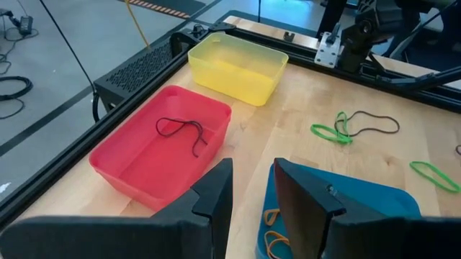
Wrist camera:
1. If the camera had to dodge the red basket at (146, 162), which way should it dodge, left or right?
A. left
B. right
B. right
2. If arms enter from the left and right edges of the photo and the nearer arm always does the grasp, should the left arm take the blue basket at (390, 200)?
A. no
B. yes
A. no
